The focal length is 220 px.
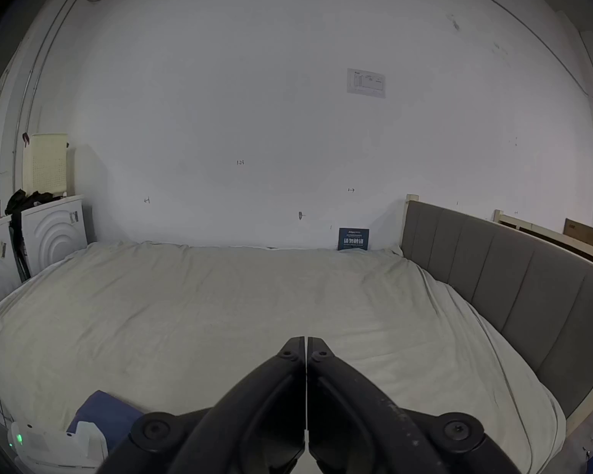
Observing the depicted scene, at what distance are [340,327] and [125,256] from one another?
1.06m

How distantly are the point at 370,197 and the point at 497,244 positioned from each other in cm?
76.6

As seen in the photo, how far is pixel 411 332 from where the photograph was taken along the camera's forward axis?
1.554 ft

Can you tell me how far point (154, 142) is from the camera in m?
1.06

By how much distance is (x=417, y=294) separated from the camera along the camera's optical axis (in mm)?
647

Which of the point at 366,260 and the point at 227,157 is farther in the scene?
the point at 227,157

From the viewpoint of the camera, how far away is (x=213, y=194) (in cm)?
114.6

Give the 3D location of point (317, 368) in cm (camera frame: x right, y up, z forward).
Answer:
(0.8, -5.2, 7.6)

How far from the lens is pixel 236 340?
1.520 ft

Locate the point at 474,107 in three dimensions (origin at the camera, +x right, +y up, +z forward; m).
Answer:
(1.171, 0.898, 0.953)

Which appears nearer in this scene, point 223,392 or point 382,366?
point 223,392

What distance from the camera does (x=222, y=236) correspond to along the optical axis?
3.950 feet

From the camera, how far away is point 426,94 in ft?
3.16

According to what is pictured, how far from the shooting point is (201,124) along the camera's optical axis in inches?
41.08

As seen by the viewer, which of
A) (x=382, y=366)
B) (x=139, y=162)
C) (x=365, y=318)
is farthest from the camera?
(x=139, y=162)

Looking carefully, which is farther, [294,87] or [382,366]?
[294,87]

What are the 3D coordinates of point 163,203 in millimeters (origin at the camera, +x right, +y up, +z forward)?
(-809, 209, 1155)

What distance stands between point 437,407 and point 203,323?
0.58 metres

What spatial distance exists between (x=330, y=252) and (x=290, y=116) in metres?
0.75

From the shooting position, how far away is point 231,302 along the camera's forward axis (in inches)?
24.38

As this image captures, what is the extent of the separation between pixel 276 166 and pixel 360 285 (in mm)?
737

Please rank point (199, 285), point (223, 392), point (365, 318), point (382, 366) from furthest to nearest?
point (199, 285) → point (365, 318) → point (382, 366) → point (223, 392)

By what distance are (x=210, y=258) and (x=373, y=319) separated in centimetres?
74.6
